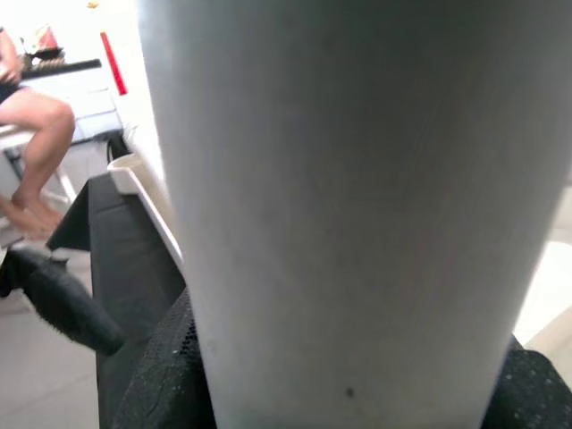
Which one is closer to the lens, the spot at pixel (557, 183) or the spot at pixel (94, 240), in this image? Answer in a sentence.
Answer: The spot at pixel (557, 183) and the spot at pixel (94, 240) differ in depth, and the closer of them is the spot at pixel (557, 183).
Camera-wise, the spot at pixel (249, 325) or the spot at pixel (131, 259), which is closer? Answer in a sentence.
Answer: Weighing the spot at pixel (249, 325) against the spot at pixel (131, 259) for camera distance, the nearer is the spot at pixel (249, 325).
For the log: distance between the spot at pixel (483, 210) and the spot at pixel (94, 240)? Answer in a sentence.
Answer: In the real scene, the spot at pixel (483, 210) and the spot at pixel (94, 240) are separated by 47.4 cm, point to point.
